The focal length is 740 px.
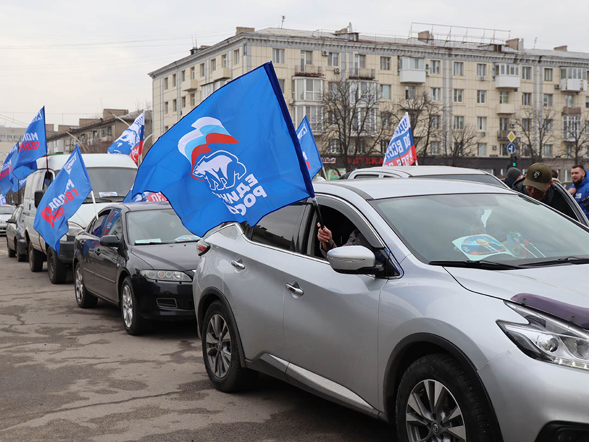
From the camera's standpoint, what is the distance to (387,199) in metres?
4.78

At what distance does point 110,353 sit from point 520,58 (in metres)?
70.8

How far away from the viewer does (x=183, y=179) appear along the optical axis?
631 cm

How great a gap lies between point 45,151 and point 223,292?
1236cm

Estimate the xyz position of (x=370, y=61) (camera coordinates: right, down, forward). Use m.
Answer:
(6.96, -14.65, 67.81)

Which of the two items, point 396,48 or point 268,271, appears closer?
point 268,271

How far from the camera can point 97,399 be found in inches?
234

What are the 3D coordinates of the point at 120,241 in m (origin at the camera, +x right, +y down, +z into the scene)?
(-2.25, 0.26, 9.50)

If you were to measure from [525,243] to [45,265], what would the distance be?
54.0ft

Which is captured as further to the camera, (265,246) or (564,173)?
(564,173)

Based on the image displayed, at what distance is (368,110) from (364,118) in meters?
0.75

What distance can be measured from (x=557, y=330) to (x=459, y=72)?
231ft

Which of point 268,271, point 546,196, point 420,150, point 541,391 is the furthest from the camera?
point 420,150

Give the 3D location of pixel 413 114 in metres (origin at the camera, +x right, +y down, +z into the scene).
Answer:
(9.95, -8.95, 61.78)

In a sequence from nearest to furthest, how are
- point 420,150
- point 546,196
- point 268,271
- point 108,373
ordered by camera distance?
point 268,271 → point 108,373 → point 546,196 → point 420,150

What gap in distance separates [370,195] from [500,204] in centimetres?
88

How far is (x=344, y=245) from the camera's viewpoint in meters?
4.83

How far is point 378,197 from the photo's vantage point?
4.79 m

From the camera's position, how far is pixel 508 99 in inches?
2849

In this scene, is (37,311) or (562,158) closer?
(37,311)

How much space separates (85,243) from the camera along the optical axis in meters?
11.0

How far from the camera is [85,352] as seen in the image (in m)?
7.85

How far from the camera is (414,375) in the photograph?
376cm
